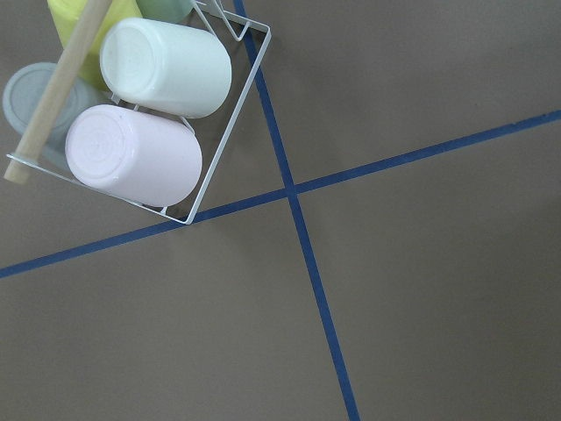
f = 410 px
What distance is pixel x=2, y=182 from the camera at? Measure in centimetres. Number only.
45.5
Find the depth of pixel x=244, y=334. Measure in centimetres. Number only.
41.0
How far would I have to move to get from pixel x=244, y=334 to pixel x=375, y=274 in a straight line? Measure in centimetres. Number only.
14.4
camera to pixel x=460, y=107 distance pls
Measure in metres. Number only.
0.417
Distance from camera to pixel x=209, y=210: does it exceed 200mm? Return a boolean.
True
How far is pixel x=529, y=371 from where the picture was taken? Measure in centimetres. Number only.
38.1
